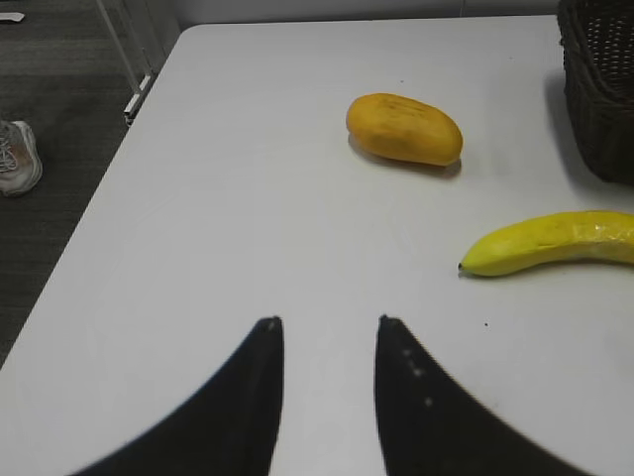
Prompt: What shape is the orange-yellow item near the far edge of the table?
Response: It is a chunky oblong with rounded ends.

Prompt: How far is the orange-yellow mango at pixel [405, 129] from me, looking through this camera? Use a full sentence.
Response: The camera depth at the orange-yellow mango at pixel [405, 129] is 41.4cm.

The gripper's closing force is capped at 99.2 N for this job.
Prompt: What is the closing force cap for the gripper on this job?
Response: 99.2 N

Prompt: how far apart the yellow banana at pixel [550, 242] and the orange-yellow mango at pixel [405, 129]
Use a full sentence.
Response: A string stretched from the yellow banana at pixel [550, 242] to the orange-yellow mango at pixel [405, 129] would measure 14.5cm.

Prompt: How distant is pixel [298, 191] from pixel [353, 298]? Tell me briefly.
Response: Pixel [353, 298] and pixel [298, 191] sit about 11.8cm from each other.

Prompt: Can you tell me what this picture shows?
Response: A white tabletop holds a banana, an orange-yellow oblong item and part of a dark container, with blurry dark gripper fingers in the foreground and a shoe on the floor to the left.

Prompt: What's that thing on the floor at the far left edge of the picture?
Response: A shoe

